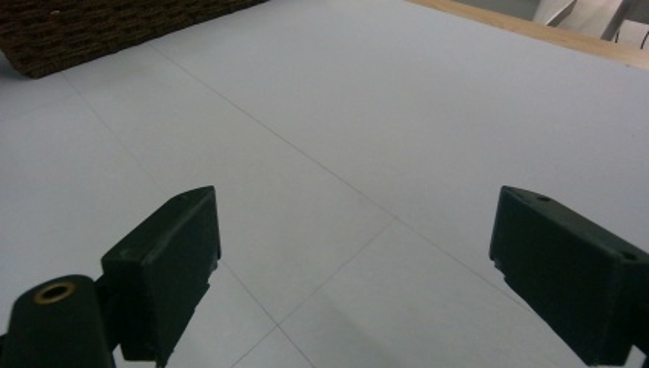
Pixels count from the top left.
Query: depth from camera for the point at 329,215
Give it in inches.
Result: It's 8.2 in away.
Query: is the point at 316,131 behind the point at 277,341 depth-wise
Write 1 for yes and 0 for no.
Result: 1
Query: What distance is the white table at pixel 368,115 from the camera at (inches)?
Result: Roughly 10.8 in.
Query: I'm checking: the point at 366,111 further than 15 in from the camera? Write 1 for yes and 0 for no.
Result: 0
